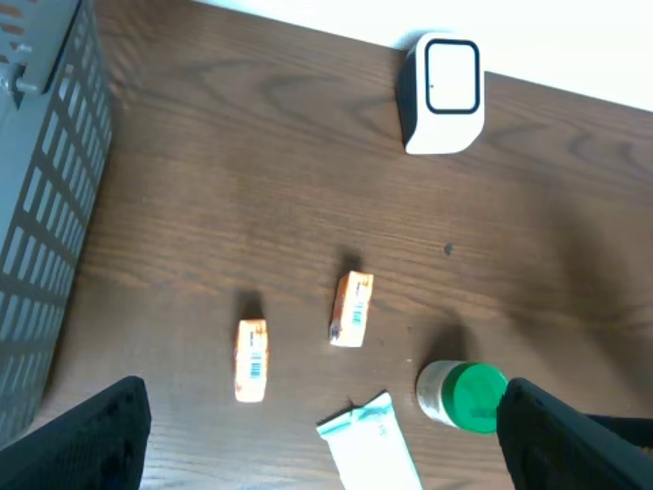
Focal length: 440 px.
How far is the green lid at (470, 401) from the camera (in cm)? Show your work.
Actual span ~ 6.3 cm
Edge pixels: (463, 429), (480, 364)
Span in pixels = sqrt((480 - 463)**2 + (429 - 364)**2) = 67 px
Depth = focal length * actual span / span in pixels = 440 * 6.3 / 67 = 41.4 cm
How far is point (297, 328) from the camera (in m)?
0.48
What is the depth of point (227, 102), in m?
0.52
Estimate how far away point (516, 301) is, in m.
0.56
